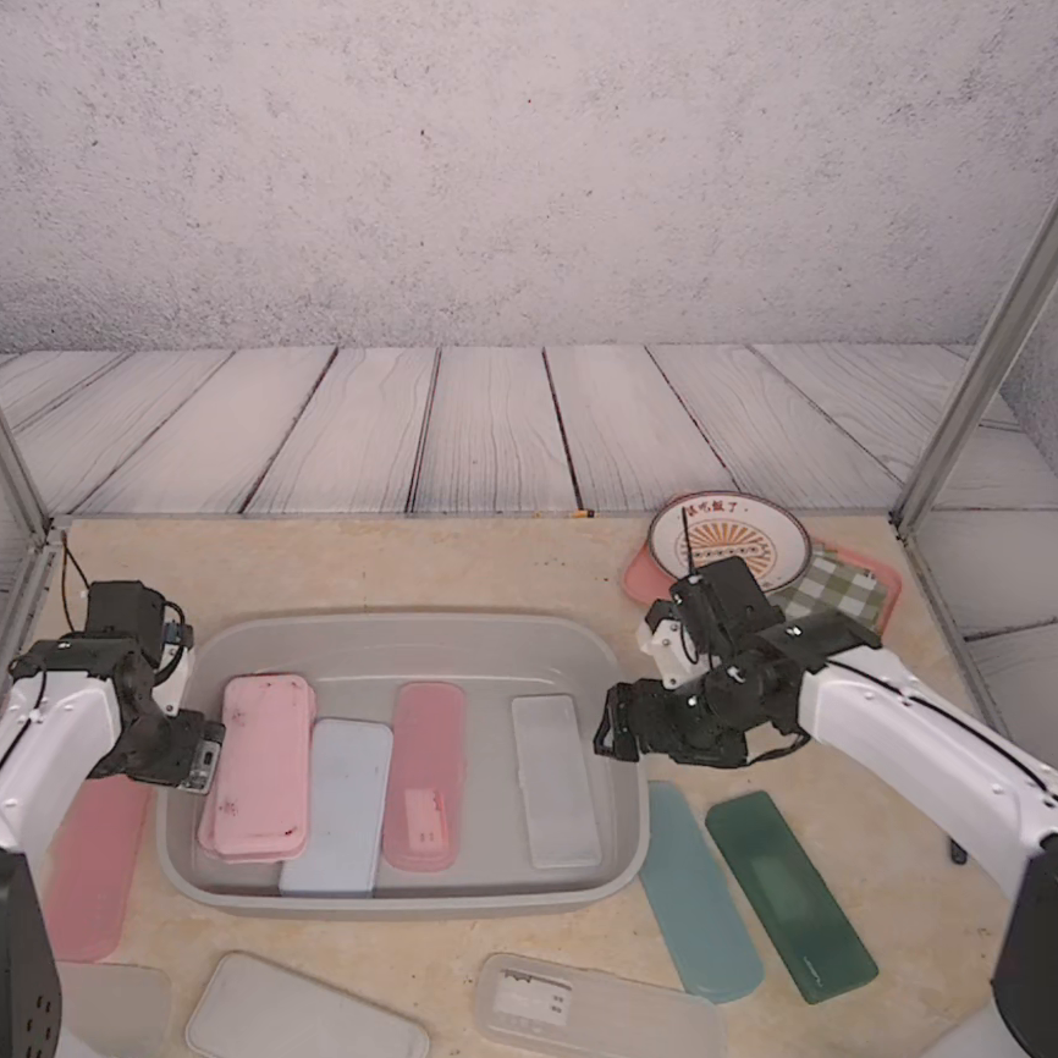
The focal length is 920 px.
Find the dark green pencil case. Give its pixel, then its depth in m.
(827, 959), 0.839 m
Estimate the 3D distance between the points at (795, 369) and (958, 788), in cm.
71.8
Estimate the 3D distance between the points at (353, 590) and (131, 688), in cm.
53.1
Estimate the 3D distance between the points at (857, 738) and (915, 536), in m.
0.81
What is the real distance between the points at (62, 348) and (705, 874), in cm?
91.2
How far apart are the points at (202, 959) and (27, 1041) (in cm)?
42.4
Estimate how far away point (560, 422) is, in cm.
115.9
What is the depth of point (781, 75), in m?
0.86
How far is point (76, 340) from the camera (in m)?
1.07
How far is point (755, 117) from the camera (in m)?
0.89
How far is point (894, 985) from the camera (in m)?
0.84
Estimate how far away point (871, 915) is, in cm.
90.0
